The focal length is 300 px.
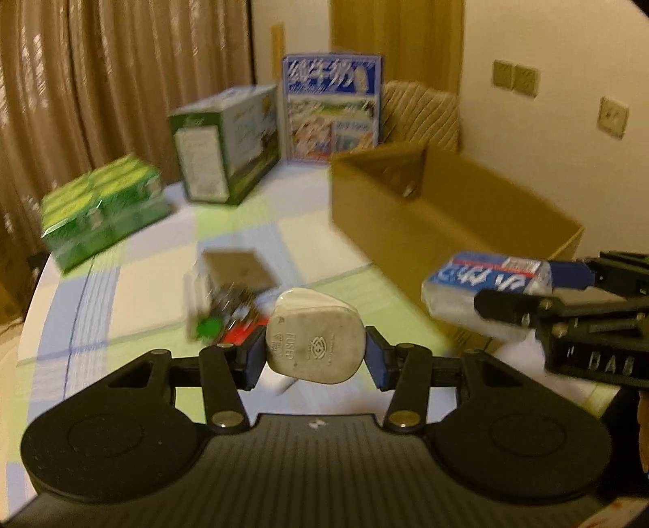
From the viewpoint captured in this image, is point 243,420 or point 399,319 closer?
point 243,420

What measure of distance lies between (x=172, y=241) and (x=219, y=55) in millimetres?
1191

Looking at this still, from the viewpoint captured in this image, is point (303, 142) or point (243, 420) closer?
point (243, 420)

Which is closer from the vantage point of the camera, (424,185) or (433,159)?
(433,159)

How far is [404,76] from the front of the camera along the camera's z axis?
0.752 metres

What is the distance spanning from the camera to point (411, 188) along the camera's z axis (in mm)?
563

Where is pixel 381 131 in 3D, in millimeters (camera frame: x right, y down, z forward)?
(146, -290, 636)

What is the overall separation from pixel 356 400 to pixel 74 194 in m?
0.637

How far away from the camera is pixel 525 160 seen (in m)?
0.732

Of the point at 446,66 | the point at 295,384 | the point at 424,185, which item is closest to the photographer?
the point at 295,384

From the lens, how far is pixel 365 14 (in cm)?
59.7

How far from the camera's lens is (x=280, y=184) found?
660 millimetres

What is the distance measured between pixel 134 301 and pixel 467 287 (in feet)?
1.392

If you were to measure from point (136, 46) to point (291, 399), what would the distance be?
5.088ft

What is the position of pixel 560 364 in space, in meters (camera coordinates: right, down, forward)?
(0.096, 0.042, 0.085)

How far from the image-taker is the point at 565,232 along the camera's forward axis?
31.5 cm

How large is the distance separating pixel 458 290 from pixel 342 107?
57.4 centimetres

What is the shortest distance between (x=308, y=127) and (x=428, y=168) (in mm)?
302

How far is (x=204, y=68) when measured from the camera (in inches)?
44.84

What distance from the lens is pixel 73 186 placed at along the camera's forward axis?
50.5 cm

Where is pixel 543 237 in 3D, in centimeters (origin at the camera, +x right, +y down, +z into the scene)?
(33.3, -3.1, 35.3)

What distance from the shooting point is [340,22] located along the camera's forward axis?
593mm

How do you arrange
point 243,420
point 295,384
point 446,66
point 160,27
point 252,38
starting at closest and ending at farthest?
point 243,420 < point 295,384 < point 446,66 < point 160,27 < point 252,38
